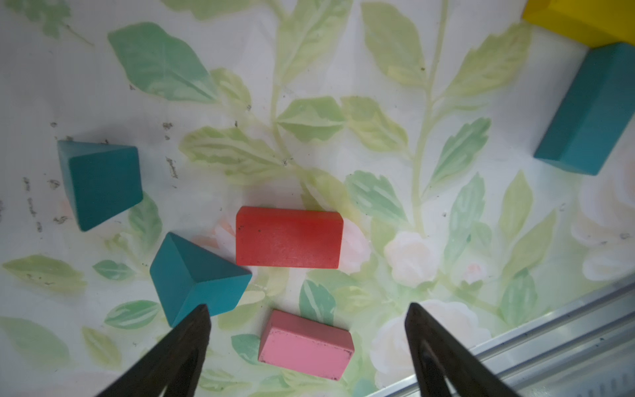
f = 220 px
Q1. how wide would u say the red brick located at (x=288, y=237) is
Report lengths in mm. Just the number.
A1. 32

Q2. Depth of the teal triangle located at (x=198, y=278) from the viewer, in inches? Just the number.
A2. 4.7

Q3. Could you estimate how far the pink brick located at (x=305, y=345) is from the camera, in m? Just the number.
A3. 0.146

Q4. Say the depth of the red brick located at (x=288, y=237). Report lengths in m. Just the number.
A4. 0.127

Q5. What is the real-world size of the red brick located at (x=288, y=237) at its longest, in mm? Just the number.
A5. 60

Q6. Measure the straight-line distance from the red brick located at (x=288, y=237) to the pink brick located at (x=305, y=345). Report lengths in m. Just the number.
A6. 0.073

